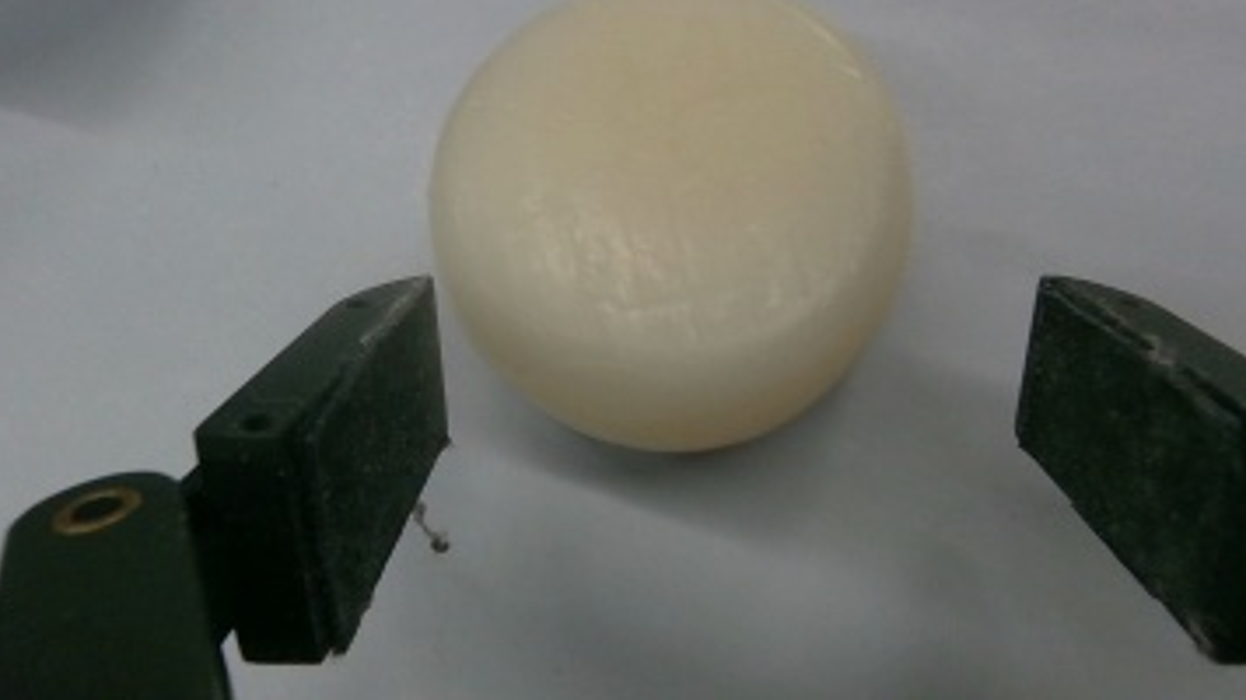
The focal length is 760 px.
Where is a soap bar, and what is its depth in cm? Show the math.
Pixel: (670, 176)
Edges: (505, 376), (842, 39)
Apparent span = √((842 - 505)² + (376 - 39)²) = 477 px
Real span ≈ 6.0 cm
Depth = focal length × real span / apparent span = 760 × 6.0 / 477 = 9.6 cm
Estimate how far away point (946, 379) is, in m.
0.11
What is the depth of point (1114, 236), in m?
0.12
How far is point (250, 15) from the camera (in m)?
0.16
